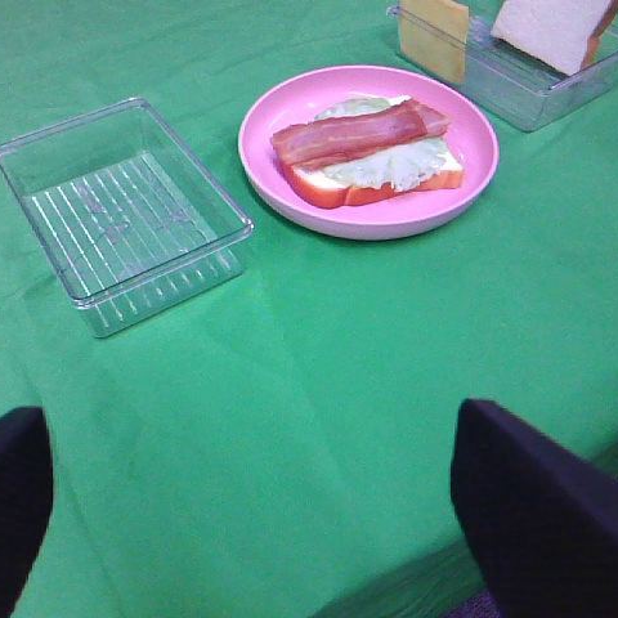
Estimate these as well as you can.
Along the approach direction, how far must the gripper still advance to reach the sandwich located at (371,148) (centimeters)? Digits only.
41.9
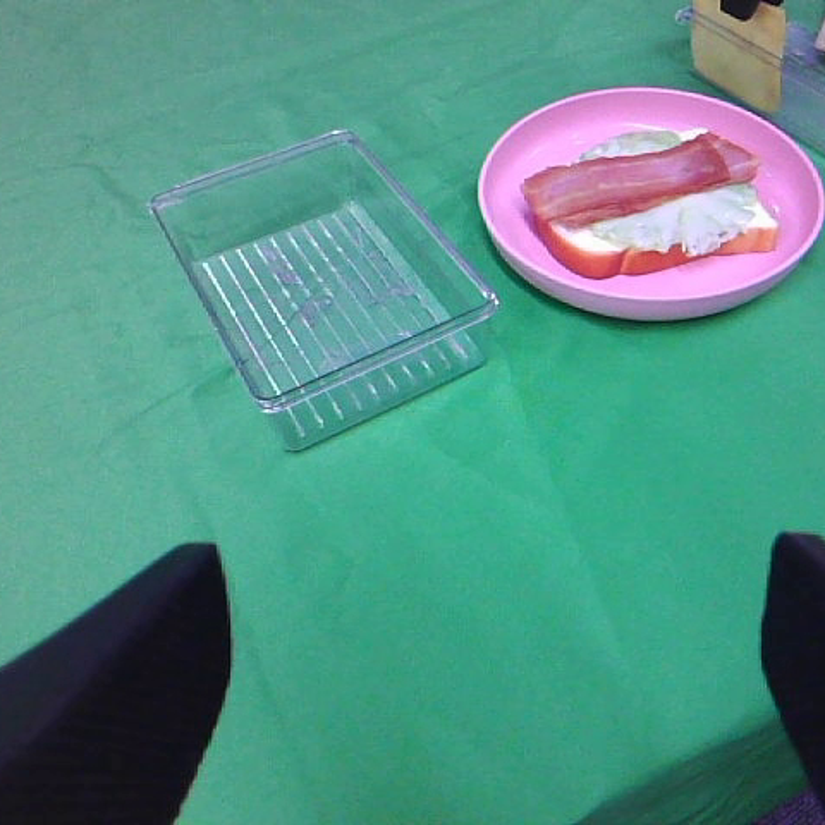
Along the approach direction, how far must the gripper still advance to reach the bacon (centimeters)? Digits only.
42.0
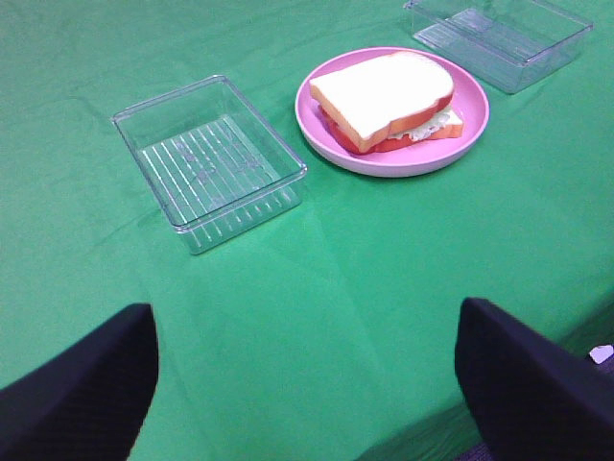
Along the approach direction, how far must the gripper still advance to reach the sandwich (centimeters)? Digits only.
40.3
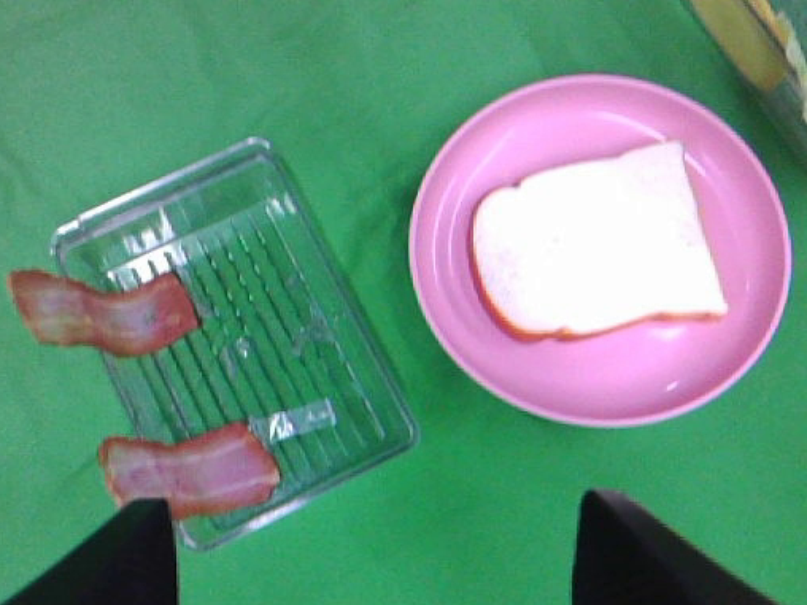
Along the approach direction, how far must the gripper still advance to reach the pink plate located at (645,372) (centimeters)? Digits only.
31.0
